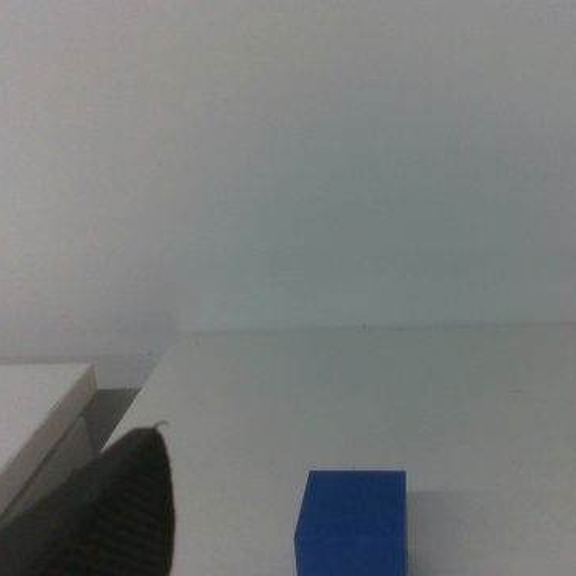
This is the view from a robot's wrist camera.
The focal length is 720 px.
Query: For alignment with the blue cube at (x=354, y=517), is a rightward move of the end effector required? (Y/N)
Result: N
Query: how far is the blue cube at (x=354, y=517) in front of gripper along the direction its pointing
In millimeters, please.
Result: 183
